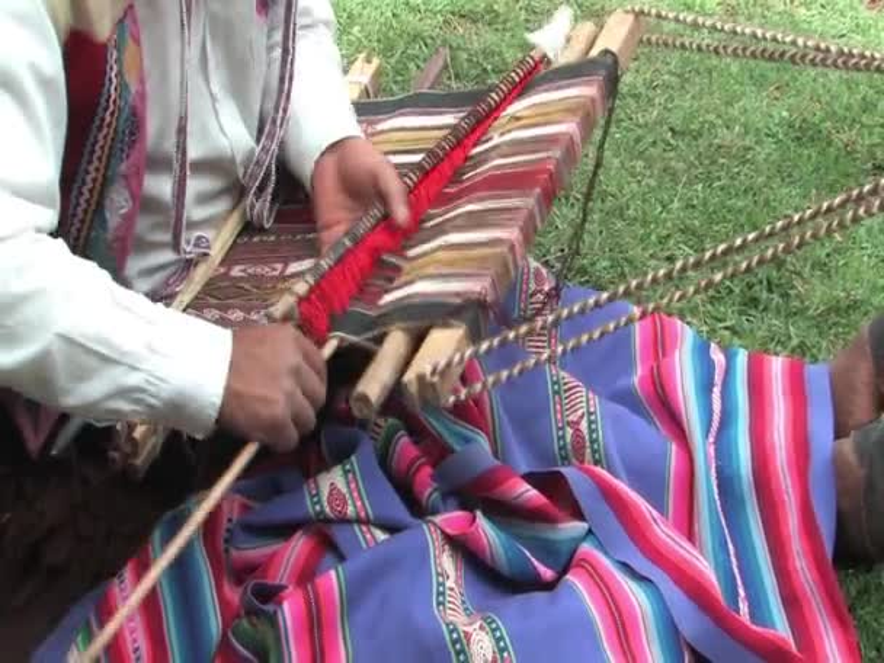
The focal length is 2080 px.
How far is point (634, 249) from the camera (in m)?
2.759
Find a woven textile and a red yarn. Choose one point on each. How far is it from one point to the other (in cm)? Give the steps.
Woven textile: at (455, 220), depth ≈ 209.5 cm
Red yarn: at (386, 236), depth ≈ 210.8 cm
Gap across the image ≈ 7.2 cm
Depth gap = 210.8 - 209.5 = 1.3 cm
Total distance = √(gap across the image² + depth gap²) = √(7.2² + 1.3²) = 7.3 cm
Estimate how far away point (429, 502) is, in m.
2.041
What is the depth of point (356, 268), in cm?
206.3
